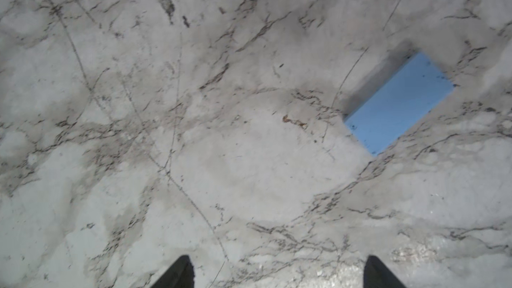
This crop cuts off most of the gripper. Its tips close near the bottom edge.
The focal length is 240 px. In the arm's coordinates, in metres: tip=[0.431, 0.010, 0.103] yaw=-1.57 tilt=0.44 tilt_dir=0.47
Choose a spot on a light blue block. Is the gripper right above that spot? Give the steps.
Light blue block: at (399, 104)
Spot straight below the gripper: (301, 195)
Gap right in the picture ≈ 0.062 m
Gap up in the picture ≈ 0.063 m
Picture right, in the arm's axes = (cos(yaw), sin(yaw)) = (cos(-1.57), sin(-1.57)) = (0.001, -1.000)
Picture up, in the arm's axes = (-sin(yaw), cos(yaw)) = (1.000, 0.001)
Move = gap right × picture right + gap up × picture up = 0.062 × (0.001, -1.000) + 0.063 × (1.000, 0.001) = (0.063, -0.062) m
Target = tip + move = (0.431, 0.010) + (0.063, -0.062) = (0.494, -0.052) m
Distance to move = √(0.063² + (-0.062)²) = 0.088 m
Lined up (within 0.02 m)? 0.088 ≥ 0.02, so no
